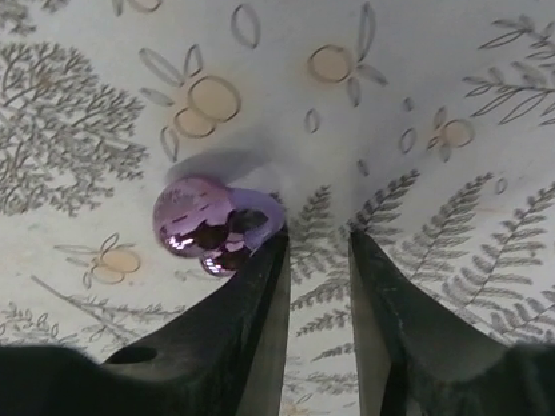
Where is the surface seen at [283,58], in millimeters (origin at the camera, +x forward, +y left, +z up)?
(108, -1, 28)

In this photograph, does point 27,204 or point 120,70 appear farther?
point 27,204

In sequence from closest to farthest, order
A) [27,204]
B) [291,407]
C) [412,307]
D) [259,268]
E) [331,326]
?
[412,307], [259,268], [27,204], [331,326], [291,407]

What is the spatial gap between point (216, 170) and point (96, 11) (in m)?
0.043

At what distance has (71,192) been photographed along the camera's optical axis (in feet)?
0.444

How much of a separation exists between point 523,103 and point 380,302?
5.5 cm

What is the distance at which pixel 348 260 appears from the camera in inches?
6.00

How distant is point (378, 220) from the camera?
144 millimetres

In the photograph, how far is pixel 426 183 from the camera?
134mm

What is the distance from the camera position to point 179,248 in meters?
0.135

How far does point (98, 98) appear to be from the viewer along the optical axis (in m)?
0.115

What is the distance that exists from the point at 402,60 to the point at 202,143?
0.045 metres

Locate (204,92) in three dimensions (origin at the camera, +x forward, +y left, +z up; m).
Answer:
(0.114, 0.014, 0.023)

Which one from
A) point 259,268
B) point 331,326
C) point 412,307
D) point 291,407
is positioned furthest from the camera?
point 291,407

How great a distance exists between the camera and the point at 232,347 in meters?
0.077

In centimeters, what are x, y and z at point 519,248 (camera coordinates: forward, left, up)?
(15.4, -6.7, -1.1)

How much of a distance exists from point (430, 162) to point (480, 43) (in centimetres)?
3.2

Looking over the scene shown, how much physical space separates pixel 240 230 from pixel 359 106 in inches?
1.57

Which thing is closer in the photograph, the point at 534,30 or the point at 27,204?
the point at 534,30

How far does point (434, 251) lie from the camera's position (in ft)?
0.506

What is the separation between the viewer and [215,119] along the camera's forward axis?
0.119 metres

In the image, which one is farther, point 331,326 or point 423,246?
point 331,326

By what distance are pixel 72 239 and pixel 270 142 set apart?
0.194 ft
